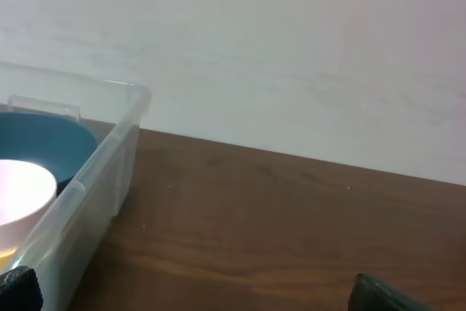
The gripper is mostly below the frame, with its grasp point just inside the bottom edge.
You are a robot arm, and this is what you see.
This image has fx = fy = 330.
### How far is the dark blue bowl at (47, 140) beyond where the jaws currently end, along the gripper axis? Use centimetres. Leave out the unit.
27.7

### My fingers vs the dark blue bowl at (47, 140): how far apart, left to right? Use centimetres.
left: 16.3

